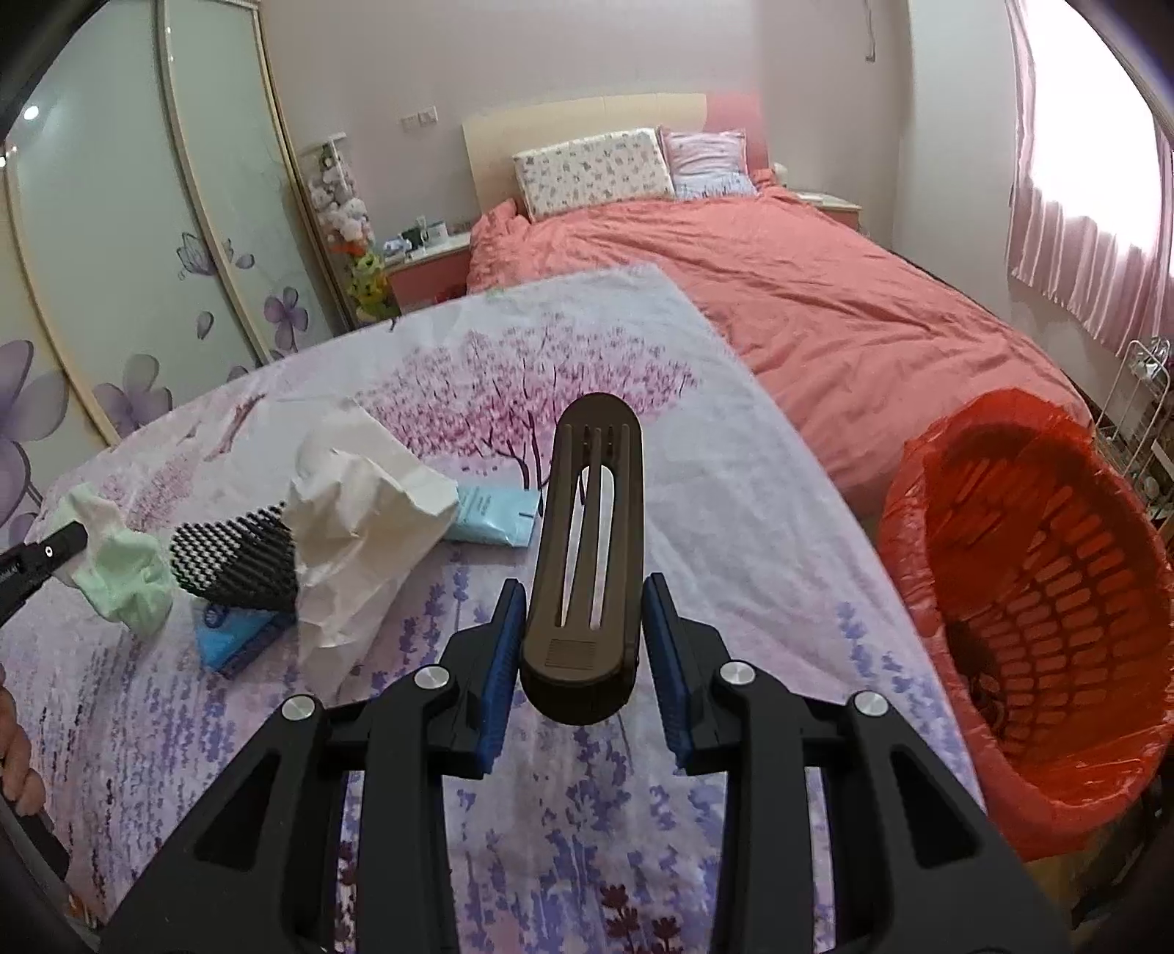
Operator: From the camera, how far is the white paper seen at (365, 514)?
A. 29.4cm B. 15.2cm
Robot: B
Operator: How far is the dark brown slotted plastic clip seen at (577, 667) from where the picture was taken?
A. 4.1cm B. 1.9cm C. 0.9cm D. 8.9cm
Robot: D
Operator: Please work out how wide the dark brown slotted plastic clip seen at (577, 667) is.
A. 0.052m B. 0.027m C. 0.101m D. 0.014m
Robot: B
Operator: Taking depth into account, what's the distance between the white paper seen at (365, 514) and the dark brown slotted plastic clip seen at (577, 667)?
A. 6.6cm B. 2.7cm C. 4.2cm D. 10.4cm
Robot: D
